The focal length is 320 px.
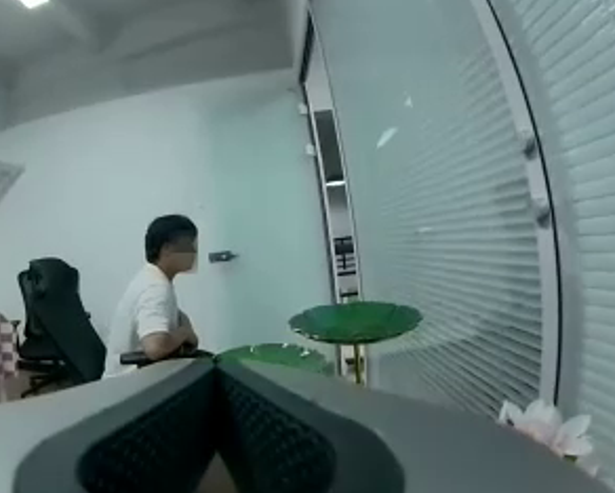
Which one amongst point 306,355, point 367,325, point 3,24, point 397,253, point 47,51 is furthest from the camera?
point 47,51

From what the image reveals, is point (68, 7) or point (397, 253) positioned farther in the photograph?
point (68, 7)

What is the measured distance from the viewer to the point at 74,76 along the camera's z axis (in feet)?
7.448

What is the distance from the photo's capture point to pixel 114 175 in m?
2.322

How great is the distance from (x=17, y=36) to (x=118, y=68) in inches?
48.63

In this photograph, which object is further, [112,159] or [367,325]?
[112,159]

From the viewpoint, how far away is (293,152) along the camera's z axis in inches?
96.16

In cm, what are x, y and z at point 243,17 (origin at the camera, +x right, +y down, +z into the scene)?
(-48.5, -207.6, 243.4)

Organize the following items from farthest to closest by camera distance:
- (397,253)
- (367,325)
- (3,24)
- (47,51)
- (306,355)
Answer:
(47,51) → (3,24) → (397,253) → (306,355) → (367,325)

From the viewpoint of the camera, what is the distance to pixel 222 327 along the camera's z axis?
2.444 metres

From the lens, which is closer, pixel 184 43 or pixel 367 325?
pixel 367 325

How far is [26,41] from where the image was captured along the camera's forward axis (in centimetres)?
198.6

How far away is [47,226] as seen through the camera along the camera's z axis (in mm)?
2282

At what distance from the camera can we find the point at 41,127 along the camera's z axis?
2242 millimetres

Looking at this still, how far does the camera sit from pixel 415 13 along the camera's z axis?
640 mm

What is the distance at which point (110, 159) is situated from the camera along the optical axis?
7.597 feet

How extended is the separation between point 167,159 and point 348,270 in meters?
1.727

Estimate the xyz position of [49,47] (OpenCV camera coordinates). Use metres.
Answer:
(-2.603, -2.088, 2.208)

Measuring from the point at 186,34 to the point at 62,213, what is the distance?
6.727 feet

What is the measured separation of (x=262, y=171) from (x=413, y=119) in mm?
1759

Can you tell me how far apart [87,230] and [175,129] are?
3.924 feet

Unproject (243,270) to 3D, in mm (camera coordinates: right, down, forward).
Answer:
(-486, 193, 2439)

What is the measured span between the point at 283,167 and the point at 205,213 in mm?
714
